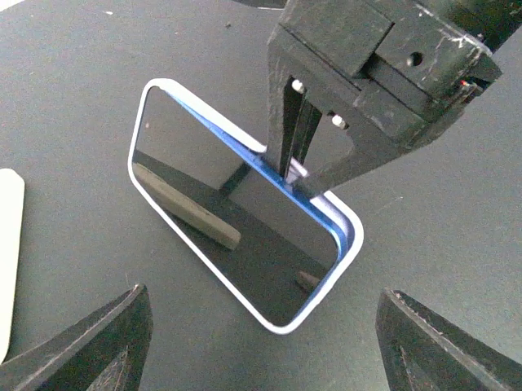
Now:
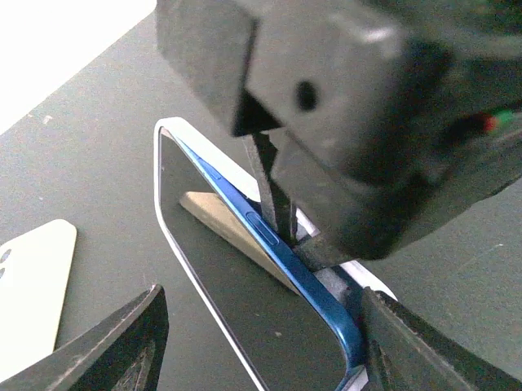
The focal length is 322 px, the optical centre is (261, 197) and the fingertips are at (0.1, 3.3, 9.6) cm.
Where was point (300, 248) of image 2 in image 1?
[300, 183]
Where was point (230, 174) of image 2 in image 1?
[231, 131]
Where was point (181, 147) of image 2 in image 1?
[181, 106]
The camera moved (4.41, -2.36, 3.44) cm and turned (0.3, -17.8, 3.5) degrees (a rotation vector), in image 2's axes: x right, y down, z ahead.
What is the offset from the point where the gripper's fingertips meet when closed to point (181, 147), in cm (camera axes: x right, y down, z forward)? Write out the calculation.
Same point in image 1: (181, 106)
Lens distortion: small
Without the rotation = (181, 106) rotated by (-0.3, 17.8, -3.5) degrees = (277, 112)
Parallax in x = 277 - 181 = 96 px
Pixels from centre = 277 - 261 = 16 px
Depth = (focal length * move right - pixels from centre * move ahead) / parallax = (322 * 4.41 - 16 * 3.44) / 96 = (1420.02 - 55.04) / 96 = 1364.98 / 96 = 14.2 cm
Right of the camera = (x - centre x) * depth / focal length = (181 - 261) * 14.2 / 322 = -3.5 cm
Down from the camera = (y - centre y) * depth / focal length = (147 - 197) * 14.2 / 322 = -2.2 cm
Offset = (right, down, depth) - fingertips = (-3.5, -2.2, 14.2) - (0.1, 3.3, 9.6) = (-3.6, -5.5, 4.6) cm
Is that point where the fingertips would close? no
